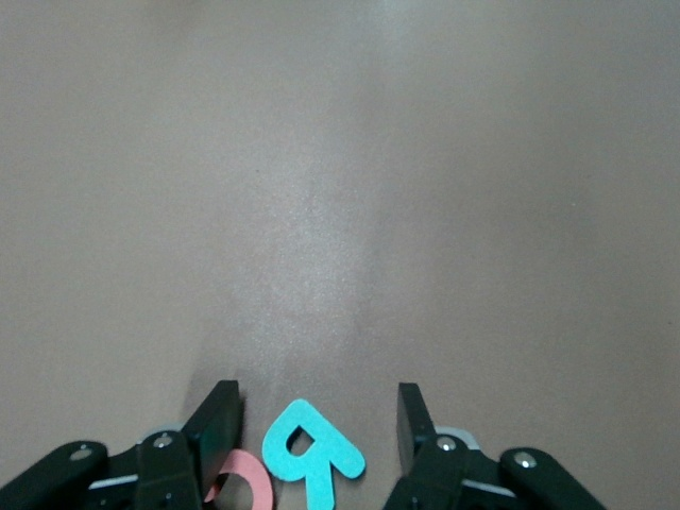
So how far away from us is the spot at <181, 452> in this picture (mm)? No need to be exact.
About 108 mm
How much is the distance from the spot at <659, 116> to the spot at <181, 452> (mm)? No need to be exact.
About 263 mm
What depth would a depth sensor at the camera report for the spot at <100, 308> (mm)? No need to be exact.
About 172 mm
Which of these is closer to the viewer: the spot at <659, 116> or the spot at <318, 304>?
The spot at <318, 304>
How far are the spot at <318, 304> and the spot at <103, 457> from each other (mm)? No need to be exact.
About 91 mm
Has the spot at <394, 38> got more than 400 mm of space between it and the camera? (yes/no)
No
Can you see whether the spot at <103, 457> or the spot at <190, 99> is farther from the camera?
The spot at <190, 99>
